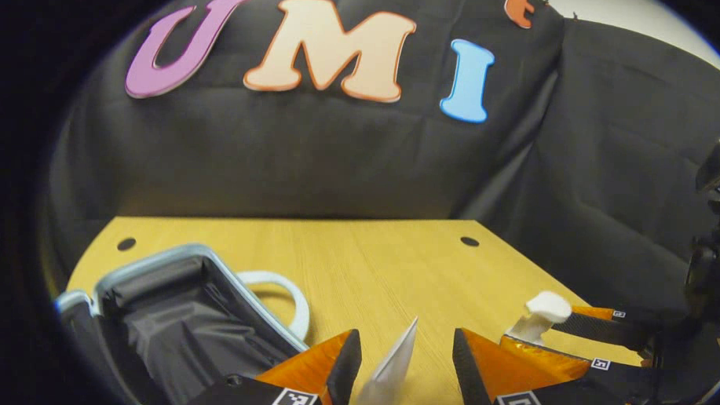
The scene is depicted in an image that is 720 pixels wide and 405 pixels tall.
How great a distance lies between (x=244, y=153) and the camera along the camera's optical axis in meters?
0.488

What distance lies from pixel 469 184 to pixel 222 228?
0.670 metres

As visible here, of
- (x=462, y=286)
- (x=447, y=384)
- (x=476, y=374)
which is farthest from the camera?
(x=462, y=286)

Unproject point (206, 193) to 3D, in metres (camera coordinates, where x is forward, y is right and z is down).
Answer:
(0.509, -0.361, -0.035)

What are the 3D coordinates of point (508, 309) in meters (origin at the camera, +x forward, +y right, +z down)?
(0.355, 0.262, 0.219)

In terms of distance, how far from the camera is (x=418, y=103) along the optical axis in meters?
0.544

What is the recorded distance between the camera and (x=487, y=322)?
324 mm

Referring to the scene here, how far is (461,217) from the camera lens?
76.3 centimetres

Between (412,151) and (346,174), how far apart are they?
0.172 meters

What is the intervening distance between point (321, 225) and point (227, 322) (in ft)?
1.199

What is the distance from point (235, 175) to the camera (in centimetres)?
50.8

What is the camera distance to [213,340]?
22.6 centimetres

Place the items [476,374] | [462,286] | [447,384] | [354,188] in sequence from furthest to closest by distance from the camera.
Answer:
[354,188], [462,286], [447,384], [476,374]

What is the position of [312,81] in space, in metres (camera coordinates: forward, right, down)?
(0.461, -0.111, -0.284)

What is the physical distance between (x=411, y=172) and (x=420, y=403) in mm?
552

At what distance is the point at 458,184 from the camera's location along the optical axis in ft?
2.213

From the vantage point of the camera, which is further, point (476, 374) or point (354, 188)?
point (354, 188)

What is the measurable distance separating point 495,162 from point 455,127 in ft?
0.726

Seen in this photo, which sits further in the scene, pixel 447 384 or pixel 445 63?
pixel 445 63

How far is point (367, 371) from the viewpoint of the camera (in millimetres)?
230

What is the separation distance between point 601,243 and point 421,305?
546mm

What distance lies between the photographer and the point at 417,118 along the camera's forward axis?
1.836 feet

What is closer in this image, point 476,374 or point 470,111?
point 476,374
